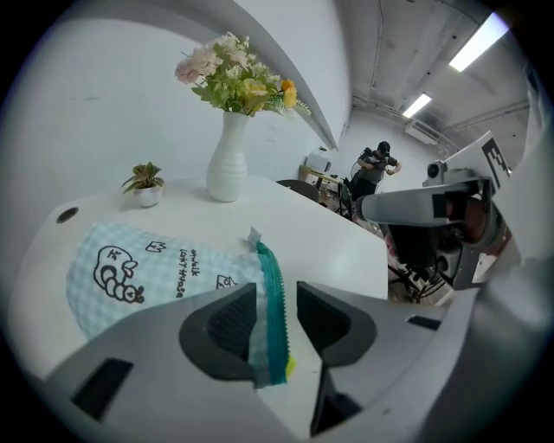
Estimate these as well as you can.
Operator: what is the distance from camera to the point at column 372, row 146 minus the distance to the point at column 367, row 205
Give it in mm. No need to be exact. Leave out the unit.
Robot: 3240
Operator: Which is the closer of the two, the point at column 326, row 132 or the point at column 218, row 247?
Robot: point at column 218, row 247
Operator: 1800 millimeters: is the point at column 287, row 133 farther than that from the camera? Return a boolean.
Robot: False
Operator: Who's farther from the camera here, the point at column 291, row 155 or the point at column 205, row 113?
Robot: point at column 291, row 155
